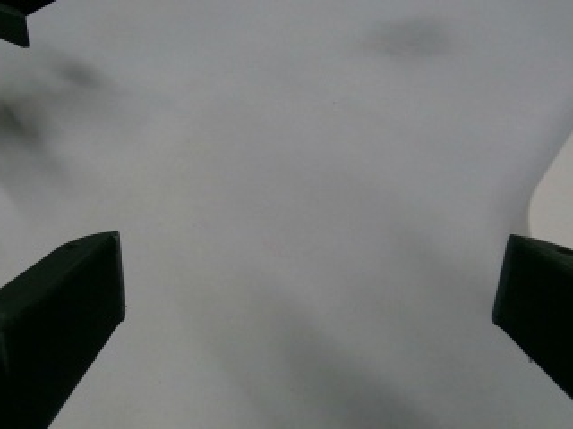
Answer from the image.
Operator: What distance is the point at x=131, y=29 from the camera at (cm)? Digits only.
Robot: 38.6
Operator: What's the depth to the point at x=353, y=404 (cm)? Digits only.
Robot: 16.1
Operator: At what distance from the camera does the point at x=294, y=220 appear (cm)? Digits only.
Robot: 21.8
